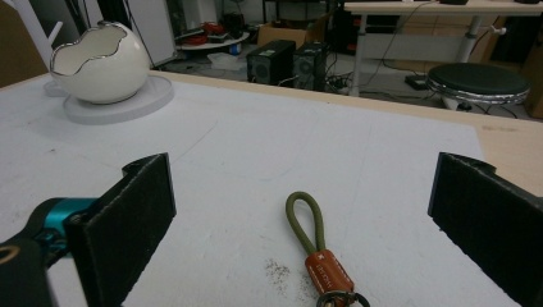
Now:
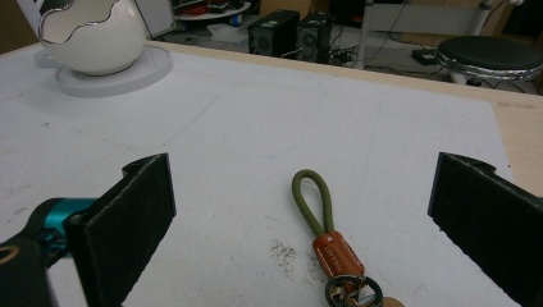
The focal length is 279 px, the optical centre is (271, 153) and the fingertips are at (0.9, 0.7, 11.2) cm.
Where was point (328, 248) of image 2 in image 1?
[319, 266]
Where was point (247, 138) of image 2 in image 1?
[244, 163]
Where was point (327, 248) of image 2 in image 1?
[318, 266]
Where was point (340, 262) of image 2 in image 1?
[331, 278]
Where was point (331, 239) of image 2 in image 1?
[322, 257]
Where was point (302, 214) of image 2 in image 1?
[296, 234]
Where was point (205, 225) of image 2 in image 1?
[203, 246]
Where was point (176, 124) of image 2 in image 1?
[176, 150]
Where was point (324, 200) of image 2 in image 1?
[316, 220]
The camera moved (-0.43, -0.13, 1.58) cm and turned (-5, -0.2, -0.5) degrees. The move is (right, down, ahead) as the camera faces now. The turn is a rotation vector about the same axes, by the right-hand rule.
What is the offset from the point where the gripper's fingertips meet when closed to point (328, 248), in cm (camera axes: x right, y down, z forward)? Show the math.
Match in image 1: (319, 266)
Lens distortion: small
Corrected for the turn = (319, 266) rotated by (5, 0.2, 0.5) degrees = (318, 239)
Disparity in x = 318 − 328 = -10 px
Pixels from centre = 318 − 271 = 47 px
Depth = (focal length × move right − pixels from centre × move ahead) ÷ disparity = (279 × (-0.43) − 47 × 1.58) ÷ (-10) = (-119.97 − 74.26) ÷ (-10) = -194.23 ÷ (-10) = 19.4 cm
Right of the camera = (x − centre x) × depth ÷ focal length = (328 − 271) × 19.4 ÷ 279 = 4.0 cm
Down from the camera = (y − centre y) × depth ÷ focal length = (248 − 153) × 19.4 ÷ 279 = 6.6 cm
Offset = (right, down, depth) − fingertips = (4.0, 6.6, 19.4) − (0.9, 0.7, 11.2) = (3.1, 5.9, 8.2) cm
Between the fingers? no
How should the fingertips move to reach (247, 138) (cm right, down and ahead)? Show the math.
Match in image 1: (244, 163)
Lens distortion: small
Corrected for the turn = (244, 163) rotated by (5, 0.2, 0.5) degrees = (245, 138)
Disparity in x = 245 − 247 = -2 px, too small to triangulate
Depth by eye ≈ 30.3 cm
Right of the camera ≈ -2.5 cm
Down from the camera ≈ -1.5 cm
Offset = (right, down, depth) − fingertips = (-2.5, -1.5, 30.3) − (0.9, 0.7, 11.2) = (-3.4, -2.2, 19.1) cm
Between the fingers? no
